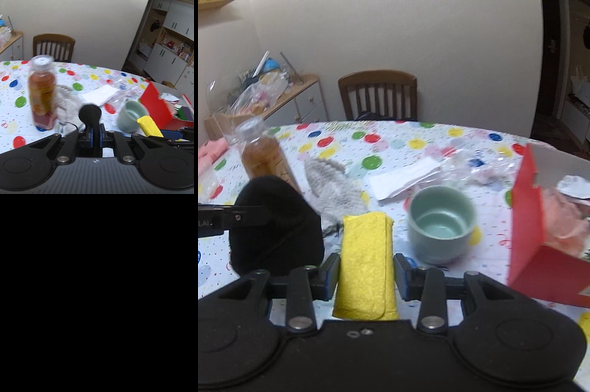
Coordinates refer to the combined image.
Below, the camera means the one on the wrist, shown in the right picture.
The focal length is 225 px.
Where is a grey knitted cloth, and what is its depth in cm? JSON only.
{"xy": [331, 186], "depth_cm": 37.9}
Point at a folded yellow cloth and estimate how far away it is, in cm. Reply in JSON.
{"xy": [366, 271], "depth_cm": 12.8}
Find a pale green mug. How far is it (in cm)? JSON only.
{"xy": [441, 225], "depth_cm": 30.7}
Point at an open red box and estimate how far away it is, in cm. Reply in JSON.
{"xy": [533, 241], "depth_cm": 19.1}
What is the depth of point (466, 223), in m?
0.27
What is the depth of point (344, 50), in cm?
99.5
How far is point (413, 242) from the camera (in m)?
0.27
